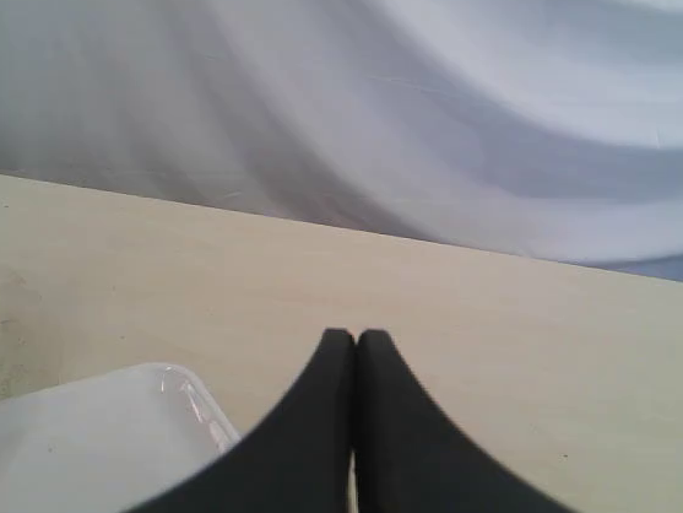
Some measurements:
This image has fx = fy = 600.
(1) In this photo, does point column 22, row 166 lie less than 70 inches from the point the shot was taken from?
Solution: yes
(2) In this photo, does point column 307, row 194 lie less than 58 inches from the point the shot was taken from?
Solution: yes
(3) In this photo, does point column 251, row 223 lie less than 20 inches from the point the shot was taken from?
Solution: no
